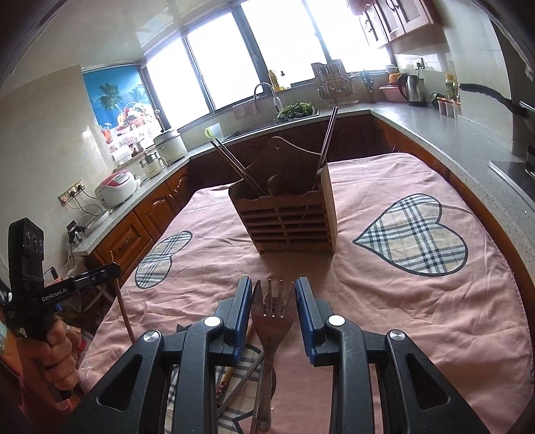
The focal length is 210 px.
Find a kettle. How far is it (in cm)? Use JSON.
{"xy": [411, 85], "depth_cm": 85.9}
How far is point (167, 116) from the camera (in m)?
2.057
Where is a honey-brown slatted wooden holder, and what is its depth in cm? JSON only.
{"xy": [281, 222], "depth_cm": 31.8}
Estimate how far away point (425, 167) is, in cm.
41.7
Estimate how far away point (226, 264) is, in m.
0.383
